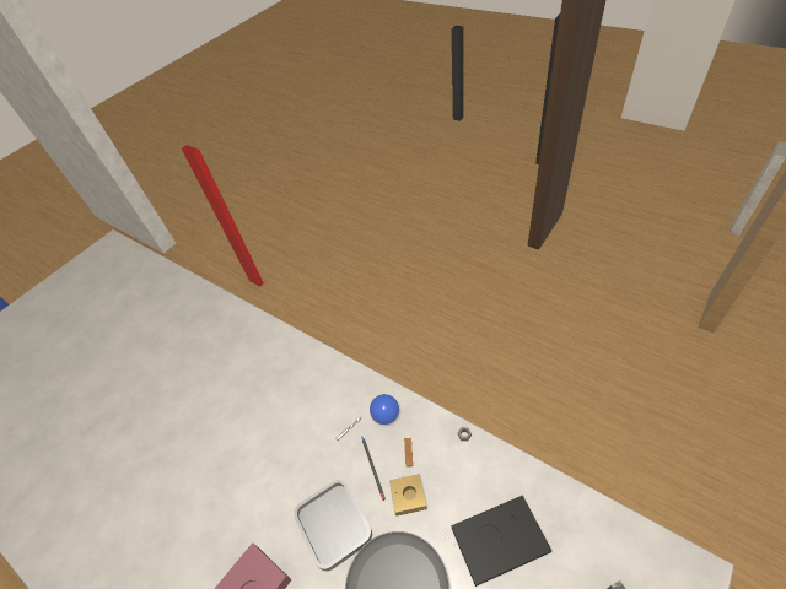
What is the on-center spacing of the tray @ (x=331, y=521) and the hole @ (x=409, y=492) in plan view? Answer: 16.2 cm.
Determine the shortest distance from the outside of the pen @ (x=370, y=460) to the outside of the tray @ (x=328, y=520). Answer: 4.6 cm.
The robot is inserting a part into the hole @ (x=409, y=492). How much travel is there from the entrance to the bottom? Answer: 2.1 cm.
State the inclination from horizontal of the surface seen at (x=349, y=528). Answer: 0 deg.
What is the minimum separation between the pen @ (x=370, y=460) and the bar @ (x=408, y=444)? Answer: 6.2 cm.
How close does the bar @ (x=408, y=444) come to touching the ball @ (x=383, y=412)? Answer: 4.2 cm.
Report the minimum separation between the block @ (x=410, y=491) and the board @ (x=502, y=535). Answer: 5.7 cm.
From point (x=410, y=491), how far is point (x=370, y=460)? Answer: 10.7 cm.
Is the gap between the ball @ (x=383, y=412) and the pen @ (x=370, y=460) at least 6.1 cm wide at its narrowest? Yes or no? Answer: No.
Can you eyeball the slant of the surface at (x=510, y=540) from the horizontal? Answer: 0 deg.
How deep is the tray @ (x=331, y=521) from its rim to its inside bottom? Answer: 1.6 cm.
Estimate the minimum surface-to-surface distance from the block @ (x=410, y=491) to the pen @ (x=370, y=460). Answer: 1.5 cm.
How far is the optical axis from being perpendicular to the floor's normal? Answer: 50 deg.
